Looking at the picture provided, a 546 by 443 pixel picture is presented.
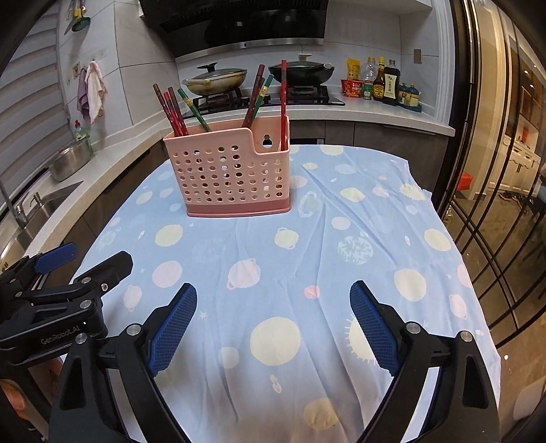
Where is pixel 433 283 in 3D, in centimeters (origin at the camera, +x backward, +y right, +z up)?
(-21.9, 21.5, -7.3)

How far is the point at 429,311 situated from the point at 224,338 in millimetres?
243

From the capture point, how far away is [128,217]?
36.9 centimetres

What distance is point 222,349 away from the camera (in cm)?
18.9

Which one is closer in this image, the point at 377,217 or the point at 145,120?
the point at 377,217

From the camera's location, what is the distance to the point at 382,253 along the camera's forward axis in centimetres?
26.6

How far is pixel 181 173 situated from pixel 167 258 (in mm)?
132

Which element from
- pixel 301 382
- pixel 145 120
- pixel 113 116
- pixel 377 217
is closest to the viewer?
pixel 301 382

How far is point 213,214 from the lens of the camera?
346 mm

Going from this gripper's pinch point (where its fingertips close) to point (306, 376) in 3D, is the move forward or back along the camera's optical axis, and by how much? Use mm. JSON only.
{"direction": "forward", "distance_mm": 36}

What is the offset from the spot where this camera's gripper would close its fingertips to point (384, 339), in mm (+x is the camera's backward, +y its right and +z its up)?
(62, 42, -7)

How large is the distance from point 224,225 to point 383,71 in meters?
1.17

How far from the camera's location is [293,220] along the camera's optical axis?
32.7cm

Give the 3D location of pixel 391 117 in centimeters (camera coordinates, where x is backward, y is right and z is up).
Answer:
(-65.3, 45.9, 44.1)

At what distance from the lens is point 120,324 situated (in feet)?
0.67

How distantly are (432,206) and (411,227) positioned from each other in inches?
4.33

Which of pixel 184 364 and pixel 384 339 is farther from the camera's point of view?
pixel 184 364

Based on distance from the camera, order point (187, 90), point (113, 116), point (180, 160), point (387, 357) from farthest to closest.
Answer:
point (187, 90) → point (113, 116) → point (180, 160) → point (387, 357)

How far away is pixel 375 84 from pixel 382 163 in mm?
810

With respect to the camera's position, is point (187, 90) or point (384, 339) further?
point (187, 90)

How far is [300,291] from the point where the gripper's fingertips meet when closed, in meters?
0.12

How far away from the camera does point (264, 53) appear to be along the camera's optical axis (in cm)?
92.5

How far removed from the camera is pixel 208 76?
75.2cm

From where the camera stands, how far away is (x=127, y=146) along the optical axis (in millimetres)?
630

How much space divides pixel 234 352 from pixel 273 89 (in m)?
1.31

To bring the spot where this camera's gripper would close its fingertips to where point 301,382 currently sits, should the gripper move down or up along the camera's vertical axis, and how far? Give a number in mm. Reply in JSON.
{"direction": "down", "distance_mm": 109}

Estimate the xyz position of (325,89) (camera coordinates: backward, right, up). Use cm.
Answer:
(-80.4, 23.7, 64.8)
